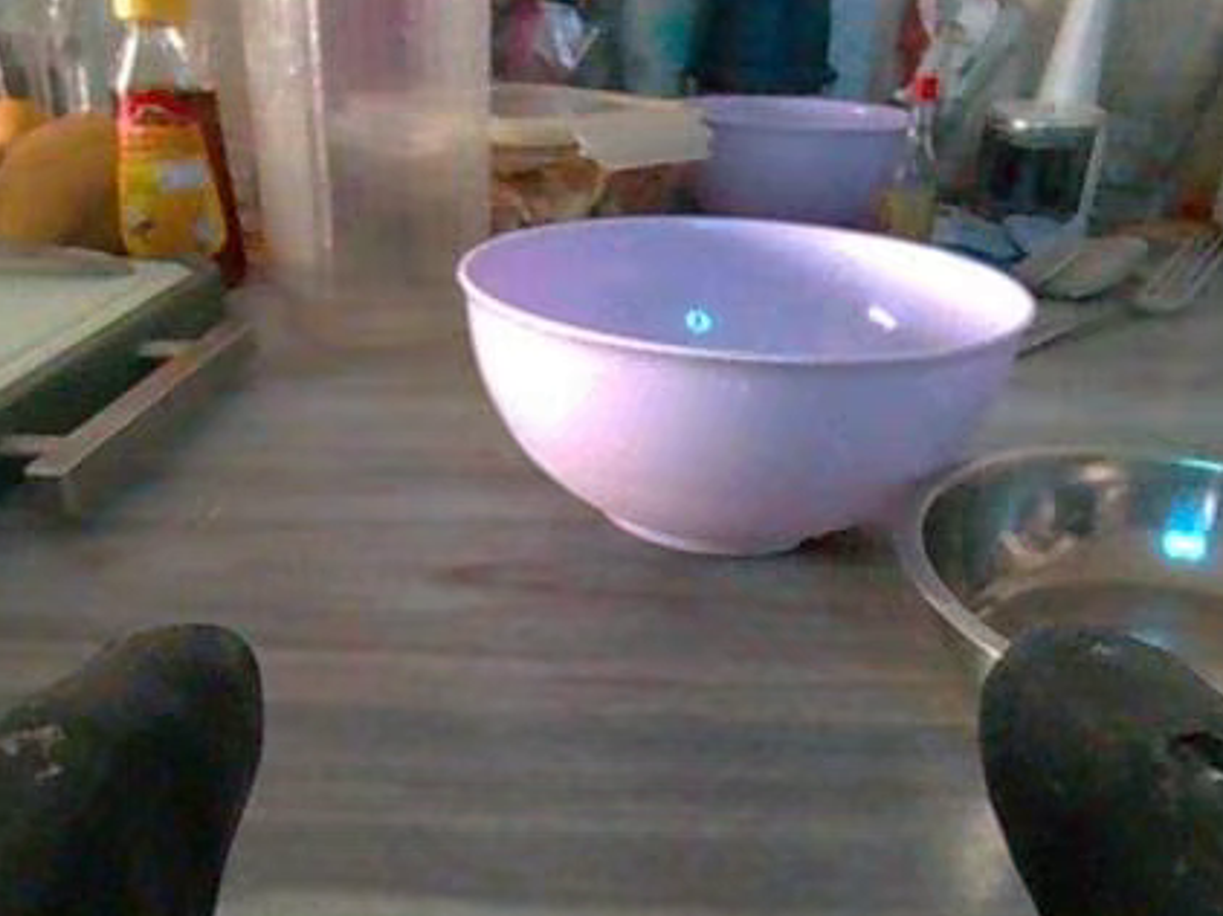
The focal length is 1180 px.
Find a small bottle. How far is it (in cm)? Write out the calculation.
Location: (175, 166)
Opposite edges: (117, 117), (214, 101)
Apparent span = sqrt((214 - 117)^2 + (117 - 101)^2) = 98 px
Actual span: about 3.9 cm
Depth = focal length * actual span / apparent span = 1180 * 3.9 / 98 = 47.0 cm
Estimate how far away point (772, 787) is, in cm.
20.8
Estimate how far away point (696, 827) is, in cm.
19.8
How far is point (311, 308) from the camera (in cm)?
42.5
